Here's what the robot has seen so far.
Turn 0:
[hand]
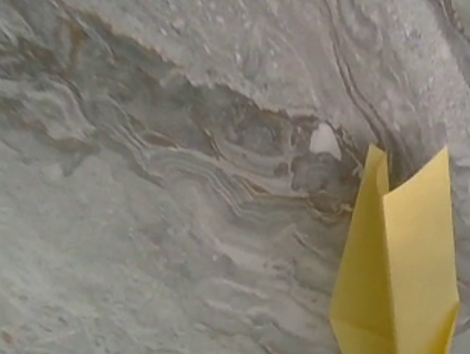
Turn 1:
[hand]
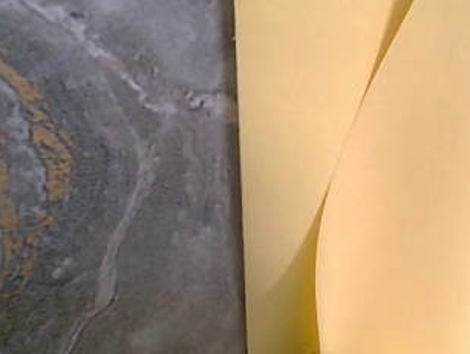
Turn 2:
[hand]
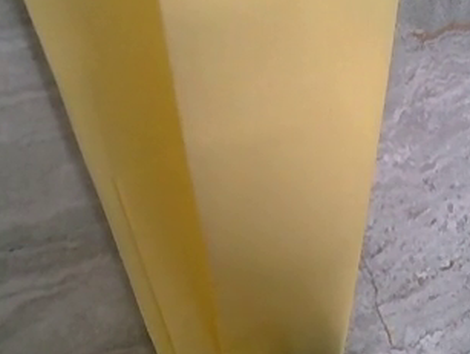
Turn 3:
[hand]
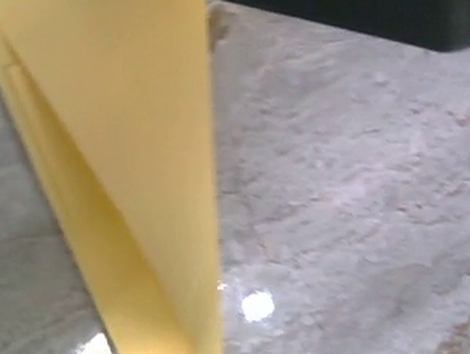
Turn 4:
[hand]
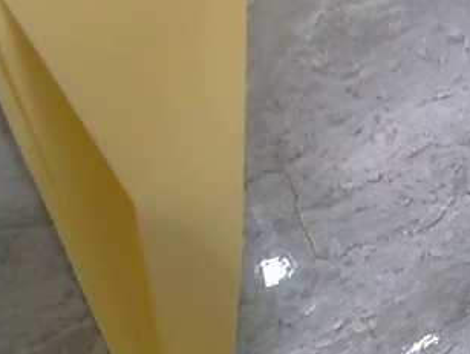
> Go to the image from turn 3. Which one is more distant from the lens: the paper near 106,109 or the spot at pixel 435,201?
The spot at pixel 435,201
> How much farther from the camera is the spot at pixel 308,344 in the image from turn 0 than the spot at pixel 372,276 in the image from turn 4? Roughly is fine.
176 millimeters
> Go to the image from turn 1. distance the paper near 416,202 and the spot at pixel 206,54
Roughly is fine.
51 millimeters
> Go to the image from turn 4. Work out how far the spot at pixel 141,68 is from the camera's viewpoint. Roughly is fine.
85 millimeters
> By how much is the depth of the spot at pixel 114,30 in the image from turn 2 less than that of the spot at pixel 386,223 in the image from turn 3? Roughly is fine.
88 millimeters
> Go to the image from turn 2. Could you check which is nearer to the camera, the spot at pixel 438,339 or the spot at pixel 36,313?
The spot at pixel 36,313
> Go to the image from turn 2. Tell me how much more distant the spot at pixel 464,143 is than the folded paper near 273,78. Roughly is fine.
32 millimeters
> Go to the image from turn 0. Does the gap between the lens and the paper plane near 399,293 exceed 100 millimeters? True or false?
True
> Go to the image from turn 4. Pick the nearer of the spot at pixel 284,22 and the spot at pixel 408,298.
The spot at pixel 284,22
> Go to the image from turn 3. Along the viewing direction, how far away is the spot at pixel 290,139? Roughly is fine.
137 millimeters
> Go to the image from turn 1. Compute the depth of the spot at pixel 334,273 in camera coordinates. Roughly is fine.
97 millimeters
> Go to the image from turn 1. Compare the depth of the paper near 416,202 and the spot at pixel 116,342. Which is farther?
The paper near 416,202
